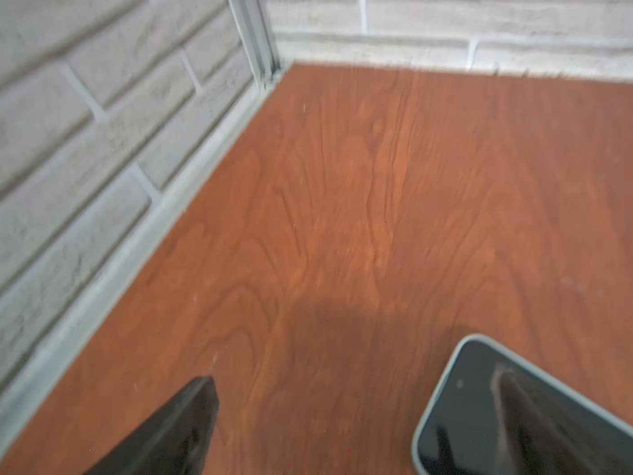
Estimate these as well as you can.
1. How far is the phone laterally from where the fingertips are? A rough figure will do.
Right by 44 millimeters
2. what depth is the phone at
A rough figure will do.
92 millimeters
